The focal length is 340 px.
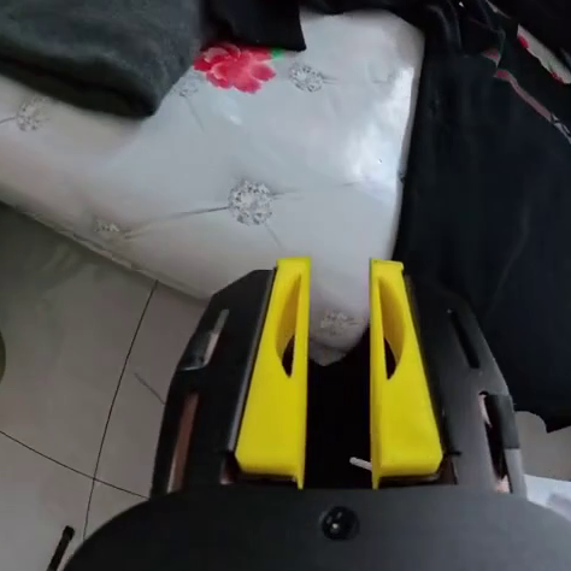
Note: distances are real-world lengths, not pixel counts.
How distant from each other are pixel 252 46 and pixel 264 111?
82mm

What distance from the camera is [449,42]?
12.83 inches

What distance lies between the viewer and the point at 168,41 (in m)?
0.210

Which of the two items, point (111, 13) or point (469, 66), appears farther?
point (469, 66)

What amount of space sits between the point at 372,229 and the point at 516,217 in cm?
20.8

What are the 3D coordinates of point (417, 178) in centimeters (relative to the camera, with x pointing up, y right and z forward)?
(10.3, 12.5, 29.8)

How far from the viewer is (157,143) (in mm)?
239

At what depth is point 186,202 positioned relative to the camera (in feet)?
0.803

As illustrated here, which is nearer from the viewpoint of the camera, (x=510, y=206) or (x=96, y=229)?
(x=96, y=229)

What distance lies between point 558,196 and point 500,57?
228 millimetres

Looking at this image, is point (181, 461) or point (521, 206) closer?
point (181, 461)

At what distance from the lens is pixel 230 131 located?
25.7 cm

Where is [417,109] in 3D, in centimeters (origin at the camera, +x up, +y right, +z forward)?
(19.6, 14.1, 32.2)

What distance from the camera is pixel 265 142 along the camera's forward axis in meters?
0.264

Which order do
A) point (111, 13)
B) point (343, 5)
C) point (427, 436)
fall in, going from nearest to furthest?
point (427, 436) → point (111, 13) → point (343, 5)

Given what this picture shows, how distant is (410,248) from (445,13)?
34.3cm

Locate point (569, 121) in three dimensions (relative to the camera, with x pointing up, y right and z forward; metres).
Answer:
(0.305, 0.518, 0.431)

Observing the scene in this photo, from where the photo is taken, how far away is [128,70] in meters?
0.196

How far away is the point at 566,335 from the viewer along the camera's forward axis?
345 millimetres

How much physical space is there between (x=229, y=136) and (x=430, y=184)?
197mm

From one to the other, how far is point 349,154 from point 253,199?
4.04 inches

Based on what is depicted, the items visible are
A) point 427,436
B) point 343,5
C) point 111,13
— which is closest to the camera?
point 427,436

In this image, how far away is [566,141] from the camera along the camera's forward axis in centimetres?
41.2
